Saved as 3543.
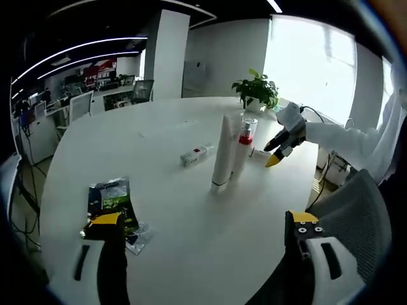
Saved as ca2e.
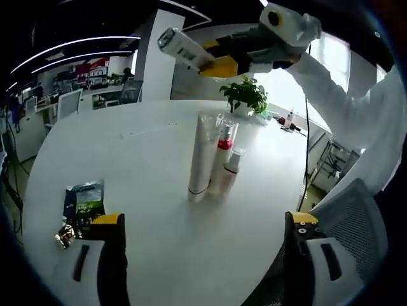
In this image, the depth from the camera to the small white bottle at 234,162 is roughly 0.250 meters.
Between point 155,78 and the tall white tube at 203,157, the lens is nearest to the tall white tube at 203,157.
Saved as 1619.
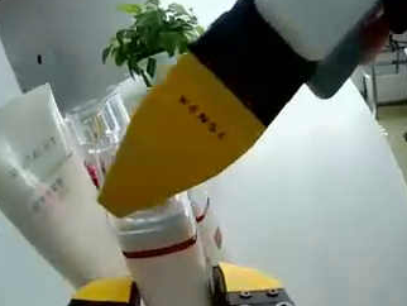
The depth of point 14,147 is 0.093 meters.
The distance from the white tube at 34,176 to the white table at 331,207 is 0.243 meters.
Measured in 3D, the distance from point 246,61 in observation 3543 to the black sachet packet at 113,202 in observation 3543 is 3.063 meters.
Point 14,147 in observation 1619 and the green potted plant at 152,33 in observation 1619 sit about 0.874 meters from each other.
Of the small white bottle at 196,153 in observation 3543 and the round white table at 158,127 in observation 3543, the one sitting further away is the round white table.
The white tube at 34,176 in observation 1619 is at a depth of 0.100 meters.
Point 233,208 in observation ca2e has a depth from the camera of 0.273 meters.
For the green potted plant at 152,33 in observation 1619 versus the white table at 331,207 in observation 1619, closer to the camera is the white table.
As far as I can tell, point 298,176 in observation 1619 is 0.291 meters from the camera.
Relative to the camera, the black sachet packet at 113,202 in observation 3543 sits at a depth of 0.225 meters.
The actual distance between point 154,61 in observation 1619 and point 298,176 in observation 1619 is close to 0.752 meters.
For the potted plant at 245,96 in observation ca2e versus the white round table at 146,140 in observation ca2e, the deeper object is the potted plant.
